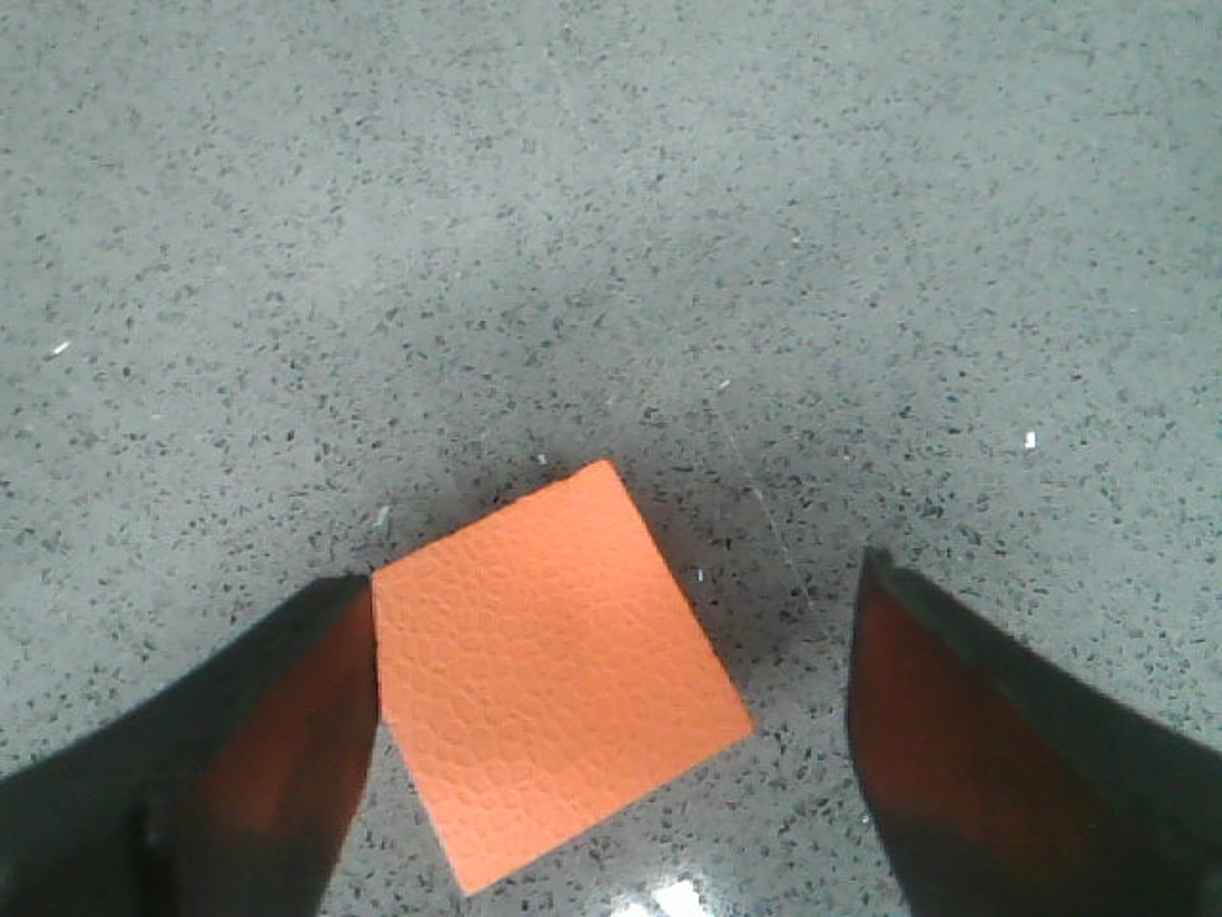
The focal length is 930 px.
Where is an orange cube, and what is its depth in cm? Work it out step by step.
Location: (554, 677)
Edge pixels: (399, 746), (680, 592)
Span in the image = sqrt((680 - 399)^2 + (746 - 592)^2) = 320 px
Actual span: about 5.8 cm
Depth = focal length * actual span / span in the image = 930 * 5.8 / 320 = 16.9 cm
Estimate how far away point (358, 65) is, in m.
0.279
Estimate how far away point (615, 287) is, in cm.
26.5
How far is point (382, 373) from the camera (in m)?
0.252
